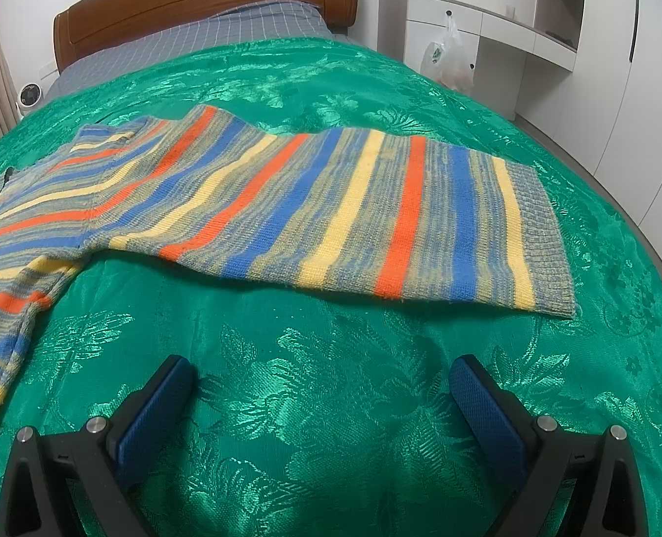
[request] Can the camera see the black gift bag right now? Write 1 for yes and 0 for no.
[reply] 0
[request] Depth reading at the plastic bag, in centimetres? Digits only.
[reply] 110.6
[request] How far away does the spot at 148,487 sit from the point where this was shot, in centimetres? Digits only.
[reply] 6.2
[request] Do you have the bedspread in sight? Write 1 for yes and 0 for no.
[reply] 1
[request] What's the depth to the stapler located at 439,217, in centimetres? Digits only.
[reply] Not visible
